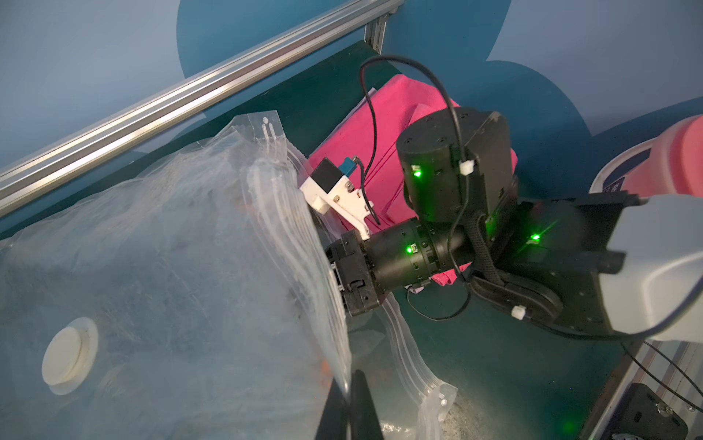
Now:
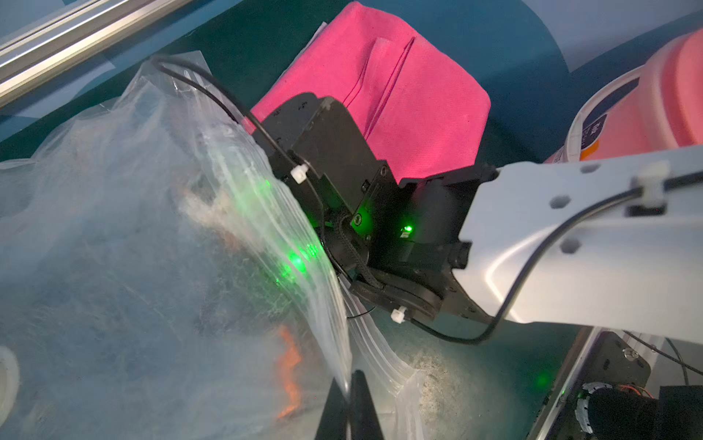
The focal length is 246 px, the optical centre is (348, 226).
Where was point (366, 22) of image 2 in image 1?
[409, 90]
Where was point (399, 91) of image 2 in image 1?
hidden
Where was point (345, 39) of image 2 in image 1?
[390, 102]
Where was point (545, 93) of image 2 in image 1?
[568, 151]
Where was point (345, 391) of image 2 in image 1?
on the gripper
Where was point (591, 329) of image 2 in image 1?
[622, 378]
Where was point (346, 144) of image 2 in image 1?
moved
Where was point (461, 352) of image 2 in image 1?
[487, 386]
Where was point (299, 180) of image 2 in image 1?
moved
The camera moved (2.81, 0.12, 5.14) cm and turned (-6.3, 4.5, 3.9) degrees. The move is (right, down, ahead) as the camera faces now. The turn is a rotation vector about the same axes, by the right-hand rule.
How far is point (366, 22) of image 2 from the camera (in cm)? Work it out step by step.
In image 1: (409, 90)
Lens distortion: small, but non-square pixels can throw off triangulation
Estimated depth ≈ 34.1 cm
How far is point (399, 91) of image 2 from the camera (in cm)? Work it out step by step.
In image 1: hidden, so can't triangulate
Estimated depth ≈ 32.3 cm
